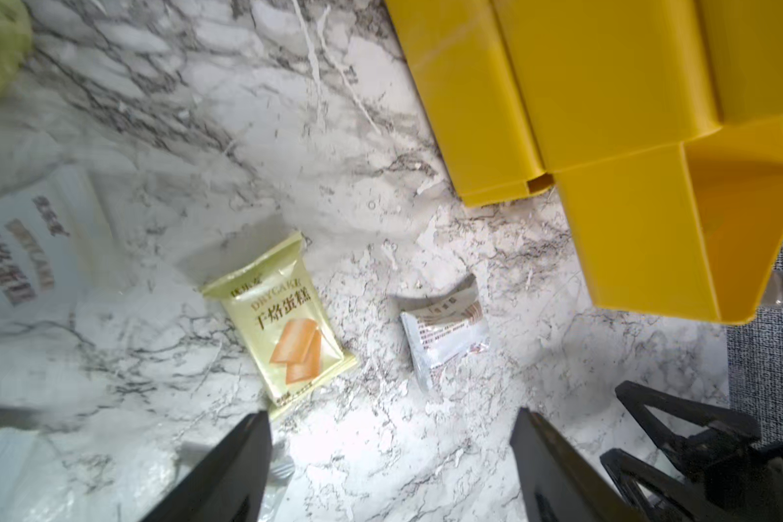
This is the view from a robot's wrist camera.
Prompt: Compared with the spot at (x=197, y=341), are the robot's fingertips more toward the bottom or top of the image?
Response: bottom

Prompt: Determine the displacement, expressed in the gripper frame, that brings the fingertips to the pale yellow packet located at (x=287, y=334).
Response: left by 2.0 inches, down by 1.1 inches and forward by 2.7 inches

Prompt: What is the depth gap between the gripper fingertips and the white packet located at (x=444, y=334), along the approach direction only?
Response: 4.0 inches

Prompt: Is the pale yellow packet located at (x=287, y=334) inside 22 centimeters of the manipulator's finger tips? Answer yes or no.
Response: yes

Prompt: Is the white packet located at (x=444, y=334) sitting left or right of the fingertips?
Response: right

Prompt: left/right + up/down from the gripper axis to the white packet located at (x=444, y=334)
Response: right by 1.4 inches and down by 2.2 inches

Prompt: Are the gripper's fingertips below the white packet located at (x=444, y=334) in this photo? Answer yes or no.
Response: yes

